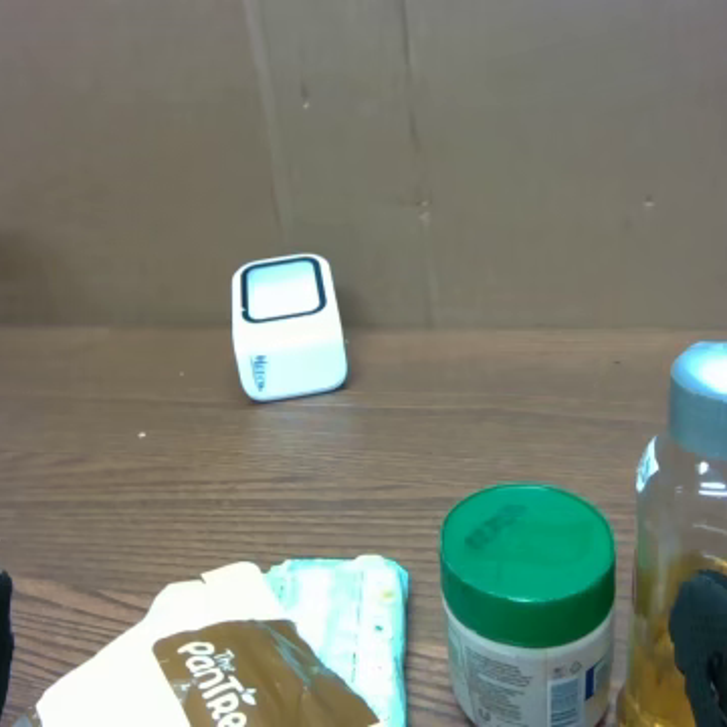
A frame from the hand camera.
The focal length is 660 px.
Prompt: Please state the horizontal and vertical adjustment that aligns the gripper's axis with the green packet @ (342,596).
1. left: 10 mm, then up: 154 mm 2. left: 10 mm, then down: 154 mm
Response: 2

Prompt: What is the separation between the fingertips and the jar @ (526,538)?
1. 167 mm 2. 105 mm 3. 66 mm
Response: 1

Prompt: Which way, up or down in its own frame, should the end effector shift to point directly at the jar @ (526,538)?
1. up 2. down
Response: 2

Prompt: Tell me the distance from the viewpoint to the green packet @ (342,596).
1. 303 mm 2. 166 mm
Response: 1

